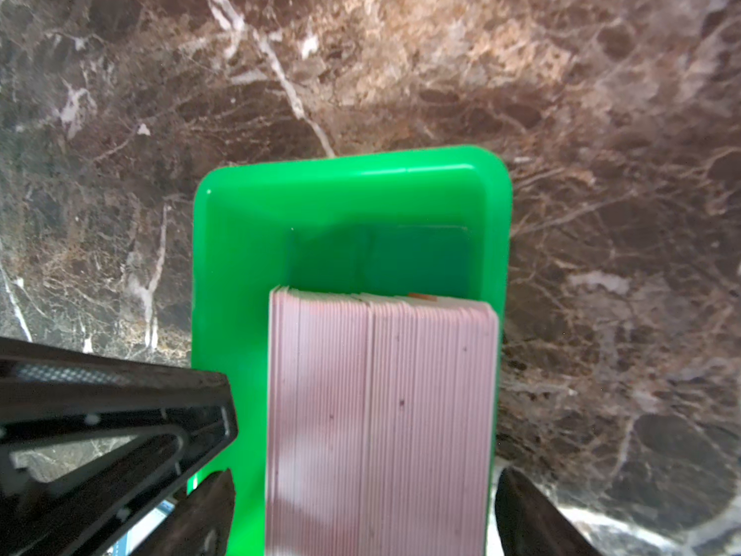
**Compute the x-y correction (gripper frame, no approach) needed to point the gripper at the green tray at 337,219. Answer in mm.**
10 mm to the left; 55 mm up

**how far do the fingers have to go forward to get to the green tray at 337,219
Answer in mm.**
approx. 62 mm

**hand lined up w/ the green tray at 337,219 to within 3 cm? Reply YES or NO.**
NO

